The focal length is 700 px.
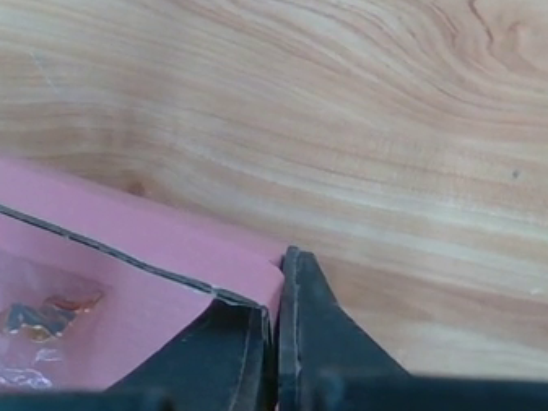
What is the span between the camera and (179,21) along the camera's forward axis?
242 millimetres

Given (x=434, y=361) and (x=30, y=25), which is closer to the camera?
(x=434, y=361)

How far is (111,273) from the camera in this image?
0.222m

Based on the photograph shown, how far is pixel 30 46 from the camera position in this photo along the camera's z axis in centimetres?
24.6

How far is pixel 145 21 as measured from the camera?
0.799ft

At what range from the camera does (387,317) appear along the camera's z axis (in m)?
0.217

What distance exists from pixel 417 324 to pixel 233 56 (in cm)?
10.7

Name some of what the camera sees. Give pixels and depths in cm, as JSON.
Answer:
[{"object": "bag", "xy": [7, 324], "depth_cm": 22.3}]

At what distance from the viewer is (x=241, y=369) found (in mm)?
86

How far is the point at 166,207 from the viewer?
0.751 feet

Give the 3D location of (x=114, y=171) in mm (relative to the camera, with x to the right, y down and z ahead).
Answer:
(-53, -11, 234)

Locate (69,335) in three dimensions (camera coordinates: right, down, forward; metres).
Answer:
(-0.065, 0.041, 0.220)

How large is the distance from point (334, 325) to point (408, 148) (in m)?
0.132

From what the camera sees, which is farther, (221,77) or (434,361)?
(221,77)

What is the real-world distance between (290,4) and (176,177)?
72mm

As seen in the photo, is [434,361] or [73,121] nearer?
[434,361]

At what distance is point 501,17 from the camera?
232 millimetres

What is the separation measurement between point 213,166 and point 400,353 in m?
0.084
